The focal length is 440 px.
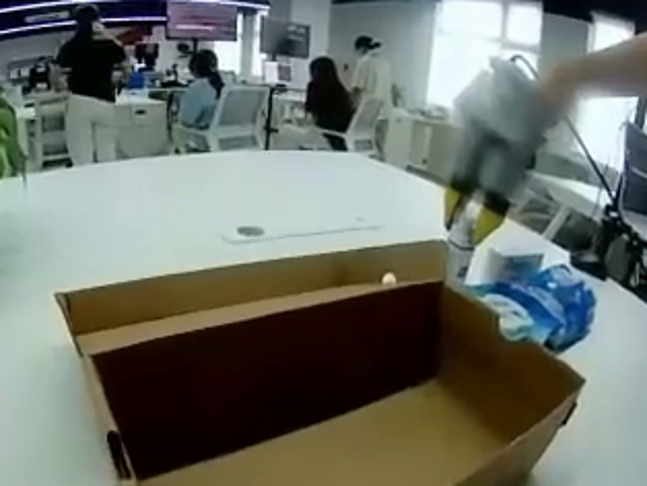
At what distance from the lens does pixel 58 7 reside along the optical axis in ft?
15.684

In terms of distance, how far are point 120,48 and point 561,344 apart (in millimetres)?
2743

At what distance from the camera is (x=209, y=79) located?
2.634 meters

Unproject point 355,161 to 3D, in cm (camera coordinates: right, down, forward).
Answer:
(10.1, -24.4, 129.1)

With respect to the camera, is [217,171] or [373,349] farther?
[217,171]

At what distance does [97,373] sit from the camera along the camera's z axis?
0.205 m

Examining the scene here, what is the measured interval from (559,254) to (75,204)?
3.184ft

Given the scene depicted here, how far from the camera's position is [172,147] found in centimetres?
298.6

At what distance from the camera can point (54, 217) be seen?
24.50 inches

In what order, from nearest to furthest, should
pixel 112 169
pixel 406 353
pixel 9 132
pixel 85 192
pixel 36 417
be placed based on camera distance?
pixel 36 417
pixel 406 353
pixel 9 132
pixel 85 192
pixel 112 169

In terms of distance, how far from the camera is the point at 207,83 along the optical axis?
263.1 centimetres

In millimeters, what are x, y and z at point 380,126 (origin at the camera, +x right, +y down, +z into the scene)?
(529, -1037, 3760)

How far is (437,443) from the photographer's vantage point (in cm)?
30.2

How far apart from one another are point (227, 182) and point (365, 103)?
245.3 cm

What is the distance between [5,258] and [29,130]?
273.9 centimetres

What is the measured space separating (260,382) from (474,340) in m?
0.183

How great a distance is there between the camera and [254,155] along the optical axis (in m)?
1.187

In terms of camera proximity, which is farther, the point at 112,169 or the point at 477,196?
the point at 112,169

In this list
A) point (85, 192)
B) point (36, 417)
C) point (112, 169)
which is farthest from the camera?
point (112, 169)

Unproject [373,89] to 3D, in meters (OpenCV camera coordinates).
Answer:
(0.463, -1.282, 3.464)

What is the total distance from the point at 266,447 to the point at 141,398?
98 mm

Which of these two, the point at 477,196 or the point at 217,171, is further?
the point at 217,171

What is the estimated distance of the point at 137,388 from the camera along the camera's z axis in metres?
0.221
